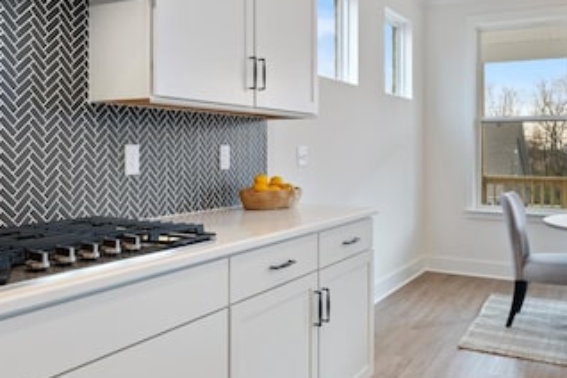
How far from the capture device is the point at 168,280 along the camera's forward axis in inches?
61.2

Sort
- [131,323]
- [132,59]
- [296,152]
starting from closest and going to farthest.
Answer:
[131,323] → [132,59] → [296,152]

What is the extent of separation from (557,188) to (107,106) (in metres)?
4.53

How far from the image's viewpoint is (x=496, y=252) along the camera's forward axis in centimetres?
553

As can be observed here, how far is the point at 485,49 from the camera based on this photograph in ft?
18.2

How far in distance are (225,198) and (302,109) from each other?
1.85 ft

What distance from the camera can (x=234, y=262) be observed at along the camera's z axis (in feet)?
5.98

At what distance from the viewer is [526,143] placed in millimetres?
5463

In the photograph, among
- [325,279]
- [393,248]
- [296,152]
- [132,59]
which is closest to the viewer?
[132,59]

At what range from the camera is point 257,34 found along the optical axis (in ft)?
7.97

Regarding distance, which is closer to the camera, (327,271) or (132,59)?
(132,59)

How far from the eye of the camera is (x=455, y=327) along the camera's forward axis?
4.04 meters

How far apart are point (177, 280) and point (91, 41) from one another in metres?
0.98

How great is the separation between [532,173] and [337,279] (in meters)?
3.67

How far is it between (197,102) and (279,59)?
628 millimetres

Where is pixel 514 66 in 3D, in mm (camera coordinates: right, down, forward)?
(2195, -1167, 5462)

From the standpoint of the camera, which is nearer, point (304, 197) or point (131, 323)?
point (131, 323)

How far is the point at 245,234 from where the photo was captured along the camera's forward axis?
1964mm

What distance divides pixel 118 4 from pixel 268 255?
3.28ft

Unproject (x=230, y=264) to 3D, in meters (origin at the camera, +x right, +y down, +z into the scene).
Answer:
(-0.16, 0.23, 1.81)

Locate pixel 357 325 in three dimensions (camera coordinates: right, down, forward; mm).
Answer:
(340, 620, 2714)

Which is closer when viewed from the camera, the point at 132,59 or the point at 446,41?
the point at 132,59

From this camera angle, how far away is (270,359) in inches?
80.5
